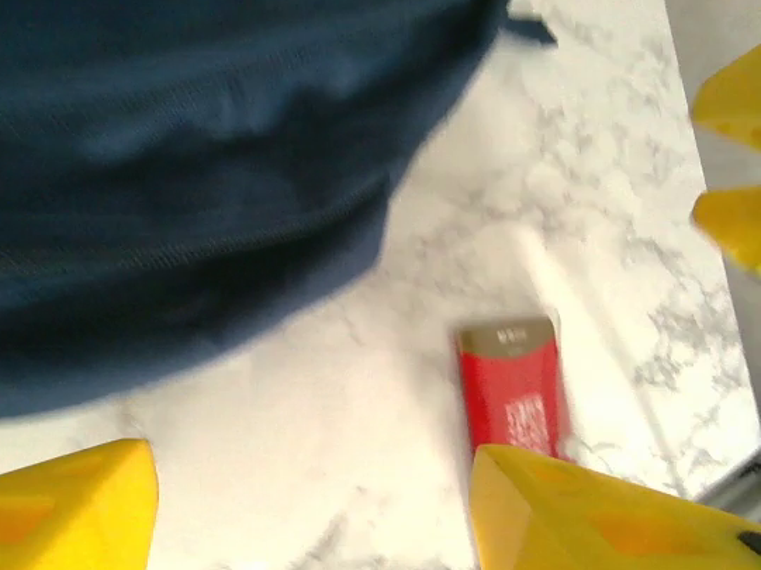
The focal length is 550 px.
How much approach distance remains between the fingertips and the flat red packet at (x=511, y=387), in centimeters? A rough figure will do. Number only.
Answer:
17
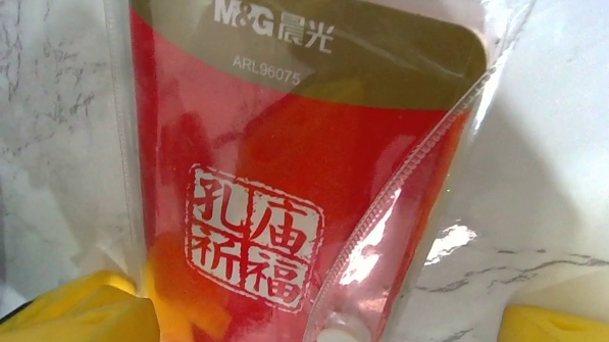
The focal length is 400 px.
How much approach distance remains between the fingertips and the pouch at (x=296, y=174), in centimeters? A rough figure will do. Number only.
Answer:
1
